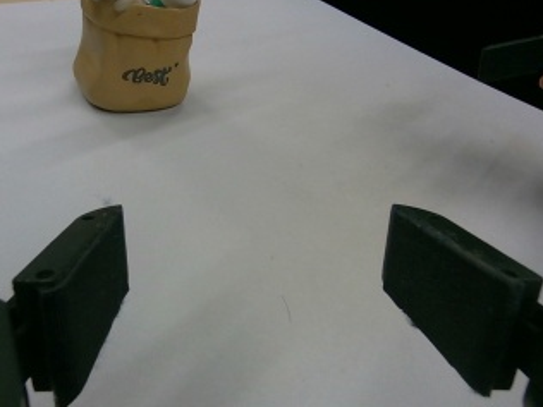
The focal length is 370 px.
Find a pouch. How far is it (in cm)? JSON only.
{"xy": [131, 71], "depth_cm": 24.4}
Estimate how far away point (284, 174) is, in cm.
26.1
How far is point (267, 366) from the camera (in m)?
0.163
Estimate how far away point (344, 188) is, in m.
0.266
